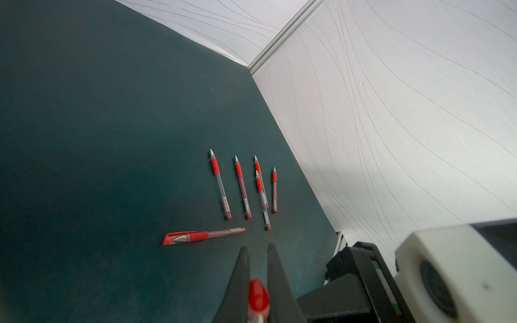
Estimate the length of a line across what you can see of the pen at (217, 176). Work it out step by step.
Real span ≈ 13.4 cm
Opposite edges: (210, 148), (229, 219)
Span in the image = √((229 - 210)² + (219 - 148)²) = 73 px
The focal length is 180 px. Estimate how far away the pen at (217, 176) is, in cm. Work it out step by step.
Depth = focal length · real span / span in the image = 180 · 13.4 / 73 = 33.0 cm
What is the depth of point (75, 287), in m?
0.164
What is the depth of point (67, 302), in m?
0.158
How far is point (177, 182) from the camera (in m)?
0.287
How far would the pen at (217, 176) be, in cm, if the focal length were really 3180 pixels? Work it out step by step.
Depth = focal length · real span / span in the image = 3180 · 13.4 / 73 = 583.7 cm
